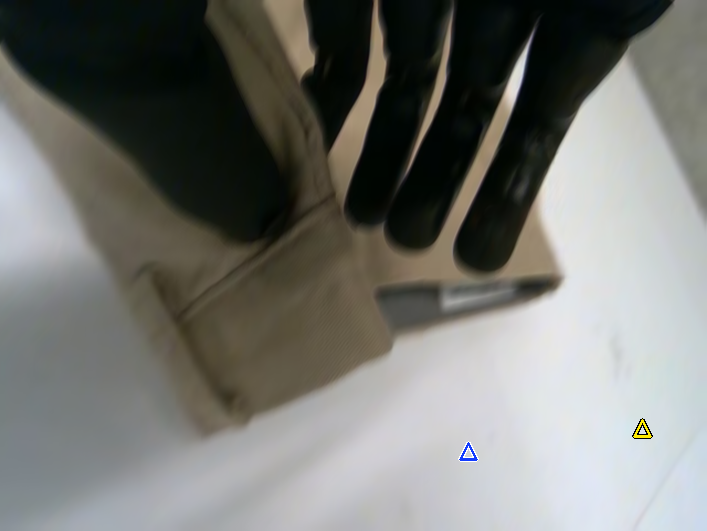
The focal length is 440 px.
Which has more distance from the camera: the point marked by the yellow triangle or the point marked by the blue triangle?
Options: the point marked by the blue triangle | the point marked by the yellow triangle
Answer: the point marked by the yellow triangle
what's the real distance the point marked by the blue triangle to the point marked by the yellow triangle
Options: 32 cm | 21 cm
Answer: 21 cm
